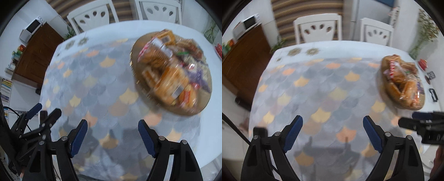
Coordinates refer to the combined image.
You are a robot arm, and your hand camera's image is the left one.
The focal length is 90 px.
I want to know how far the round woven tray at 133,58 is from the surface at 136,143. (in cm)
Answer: 23.4 cm
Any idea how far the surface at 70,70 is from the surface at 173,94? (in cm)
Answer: 39.2 cm
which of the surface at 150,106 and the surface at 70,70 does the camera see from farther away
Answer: the surface at 70,70
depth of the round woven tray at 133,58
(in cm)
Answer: 20.4 cm
